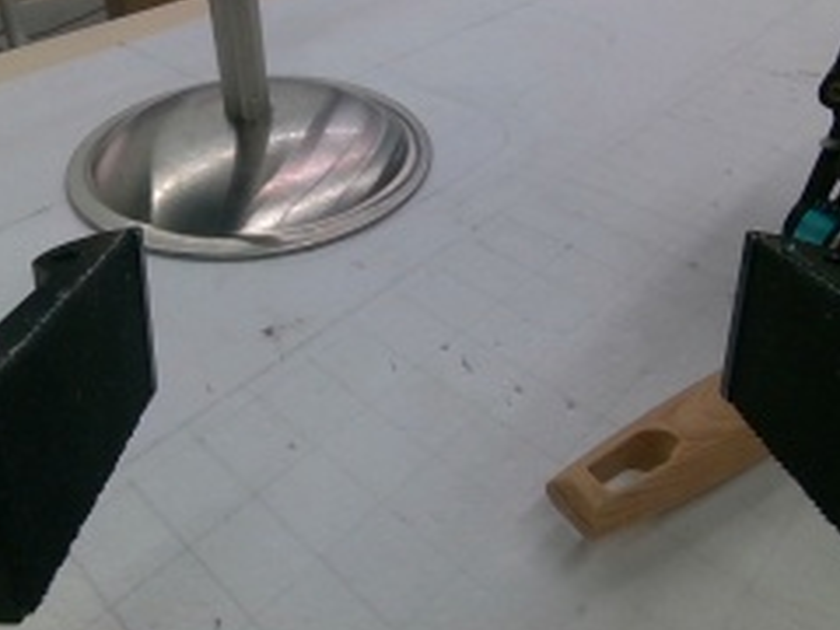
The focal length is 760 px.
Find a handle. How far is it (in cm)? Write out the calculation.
Location: (687, 449)
Endpoints: (629, 428), (678, 505)
Size in pixels = √((678 − 629)² + (505 − 428)²) = 91 px
Actual size ≈ 2.1 cm
Depth = focal length × actual size / size in pixels = 760 × 2.1 / 91 = 17.5 cm
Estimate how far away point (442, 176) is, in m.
0.30
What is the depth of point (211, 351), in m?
0.23
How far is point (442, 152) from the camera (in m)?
0.32
